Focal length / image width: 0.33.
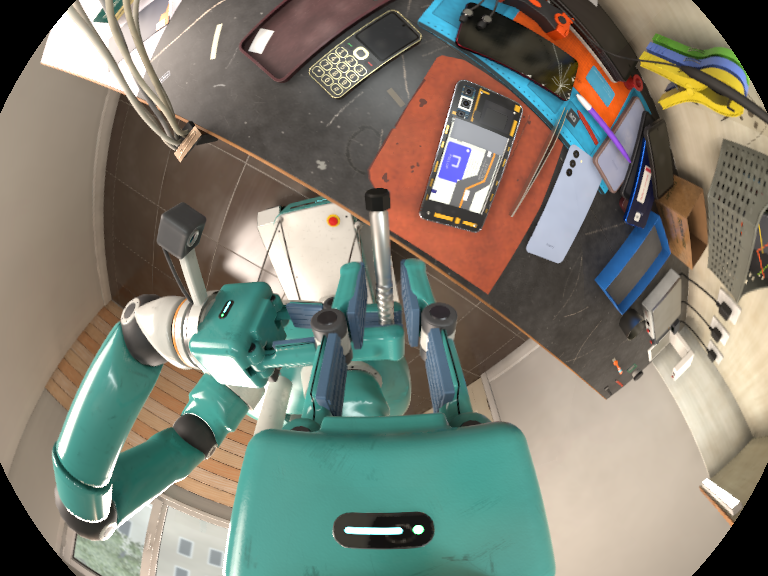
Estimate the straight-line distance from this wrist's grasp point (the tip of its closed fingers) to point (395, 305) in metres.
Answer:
0.036

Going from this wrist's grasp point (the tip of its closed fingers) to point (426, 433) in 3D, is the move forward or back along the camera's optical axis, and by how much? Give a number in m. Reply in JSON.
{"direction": "back", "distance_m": 0.085}

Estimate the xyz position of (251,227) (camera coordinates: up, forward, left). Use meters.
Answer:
(0.285, 1.064, 0.624)

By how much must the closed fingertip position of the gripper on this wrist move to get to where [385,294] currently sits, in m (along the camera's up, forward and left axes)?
(-0.001, 0.007, -0.001)

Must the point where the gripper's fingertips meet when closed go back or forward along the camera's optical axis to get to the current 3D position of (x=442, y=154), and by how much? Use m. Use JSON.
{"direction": "forward", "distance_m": 0.097}

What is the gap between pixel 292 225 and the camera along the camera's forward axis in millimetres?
844

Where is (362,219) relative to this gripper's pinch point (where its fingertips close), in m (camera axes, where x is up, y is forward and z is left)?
(0.082, 0.148, 0.025)

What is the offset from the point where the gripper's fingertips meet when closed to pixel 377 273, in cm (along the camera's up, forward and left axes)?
(1.1, -0.1, 0.3)

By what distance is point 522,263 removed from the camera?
319mm

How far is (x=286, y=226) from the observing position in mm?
845

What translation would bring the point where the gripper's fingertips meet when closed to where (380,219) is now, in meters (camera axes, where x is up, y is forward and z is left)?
(0.035, -0.022, 0.002)

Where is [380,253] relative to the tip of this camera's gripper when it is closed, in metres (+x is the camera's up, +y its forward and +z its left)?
(0.020, -0.010, 0.002)

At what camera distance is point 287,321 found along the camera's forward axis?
197 millimetres

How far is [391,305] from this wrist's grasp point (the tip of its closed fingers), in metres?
0.017

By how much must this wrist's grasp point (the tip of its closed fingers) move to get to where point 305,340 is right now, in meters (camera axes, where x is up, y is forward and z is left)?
(-0.030, 0.016, 0.049)

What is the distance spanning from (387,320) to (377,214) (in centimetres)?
7.0

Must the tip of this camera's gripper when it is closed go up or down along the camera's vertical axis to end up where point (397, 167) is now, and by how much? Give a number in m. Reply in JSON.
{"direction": "up", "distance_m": 0.130}

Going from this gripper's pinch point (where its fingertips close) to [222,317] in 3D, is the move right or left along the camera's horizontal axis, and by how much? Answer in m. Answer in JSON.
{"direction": "left", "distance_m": 0.112}
